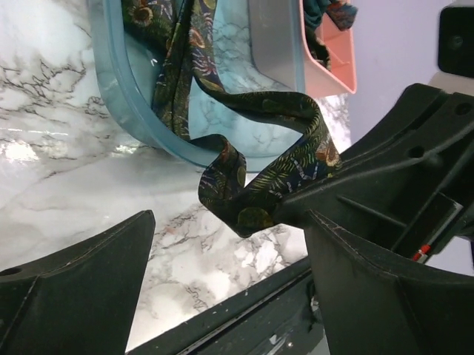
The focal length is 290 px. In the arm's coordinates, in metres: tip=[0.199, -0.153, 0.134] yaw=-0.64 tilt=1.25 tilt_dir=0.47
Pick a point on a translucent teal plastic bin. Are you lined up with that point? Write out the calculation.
Translucent teal plastic bin: pixel (127, 69)
Spot straight below the gripper: (211, 217)
Error right in the image: about -0.032 m
Error up in the image: about 0.082 m
Image right, in the arm's axes = (cos(yaw), sin(yaw)) = (cos(-0.64), sin(-0.64)) = (0.802, -0.597)
Image up, in the arm's axes = (-sin(yaw), cos(yaw)) = (0.597, 0.802)
Move = error right * image right + error up * image up = -0.032 * (0.802, -0.597) + 0.082 * (0.597, 0.802) = (0.023, 0.085) m
Goal = tip + move = (0.199, -0.153) + (0.023, 0.085) = (0.222, -0.068) m
Length of the move = sqrt(0.023^2 + 0.085^2) = 0.088 m
Lined up (within 0.02 m)? 0.088 >= 0.02, so no
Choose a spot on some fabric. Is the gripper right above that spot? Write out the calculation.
Fabric: pixel (180, 33)
Spot straight below the gripper: (211, 217)
Error right in the image: about 0.039 m (measured parallel to the ground, though from here the point appears left of the landing spot)
Error up in the image: about 0.161 m
Image right, in the arm's axes = (cos(yaw), sin(yaw)) = (cos(-0.64), sin(-0.64)) = (0.802, -0.597)
Image up, in the arm's axes = (-sin(yaw), cos(yaw)) = (0.597, 0.802)
Move = error right * image right + error up * image up = 0.039 * (0.802, -0.597) + 0.161 * (0.597, 0.802) = (0.127, 0.106) m
Goal = tip + move = (0.199, -0.153) + (0.127, 0.106) = (0.326, -0.047) m
Length of the move = sqrt(0.127^2 + 0.106^2) = 0.165 m
Lined up (within 0.02 m)? 0.165 >= 0.02, so no
